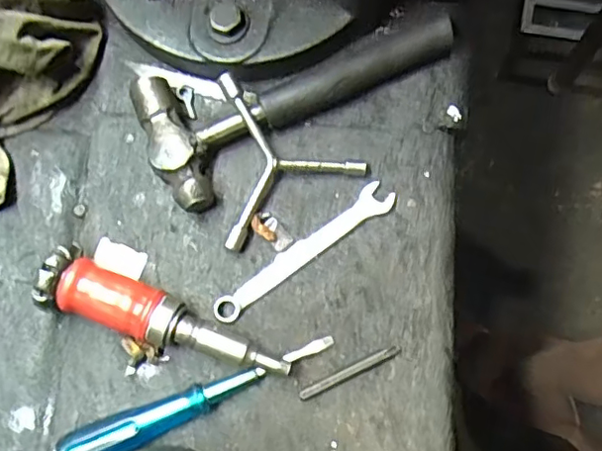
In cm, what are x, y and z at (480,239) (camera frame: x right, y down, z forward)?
(38.7, 3.1, 126.7)

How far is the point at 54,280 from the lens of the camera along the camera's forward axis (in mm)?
399

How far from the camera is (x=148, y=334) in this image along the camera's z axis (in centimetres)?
40.3

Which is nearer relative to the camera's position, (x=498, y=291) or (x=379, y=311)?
(x=379, y=311)

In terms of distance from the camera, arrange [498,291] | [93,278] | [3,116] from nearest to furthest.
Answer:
[93,278]
[3,116]
[498,291]

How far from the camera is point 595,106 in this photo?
52.66 inches

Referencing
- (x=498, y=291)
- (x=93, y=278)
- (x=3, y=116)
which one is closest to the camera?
(x=93, y=278)

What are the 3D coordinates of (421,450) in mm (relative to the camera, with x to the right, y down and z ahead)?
(83, 155, 404)

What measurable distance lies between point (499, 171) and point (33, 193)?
41.96 inches

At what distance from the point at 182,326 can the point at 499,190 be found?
3.399ft

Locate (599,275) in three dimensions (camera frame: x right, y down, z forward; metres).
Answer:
(0.633, 0.106, 1.247)

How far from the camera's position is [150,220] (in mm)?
451

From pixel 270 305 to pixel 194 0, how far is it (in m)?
0.239

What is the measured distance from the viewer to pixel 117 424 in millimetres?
396

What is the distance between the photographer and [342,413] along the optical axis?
41.6 cm

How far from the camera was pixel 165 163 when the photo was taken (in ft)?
1.392

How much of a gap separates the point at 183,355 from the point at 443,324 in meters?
0.188

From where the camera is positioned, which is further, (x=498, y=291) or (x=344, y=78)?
(x=498, y=291)

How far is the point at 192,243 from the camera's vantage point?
44.3cm

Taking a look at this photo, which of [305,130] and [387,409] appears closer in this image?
[387,409]

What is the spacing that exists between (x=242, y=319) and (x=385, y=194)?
0.464 ft

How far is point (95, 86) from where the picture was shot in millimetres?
484

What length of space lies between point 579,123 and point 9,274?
125.9 cm
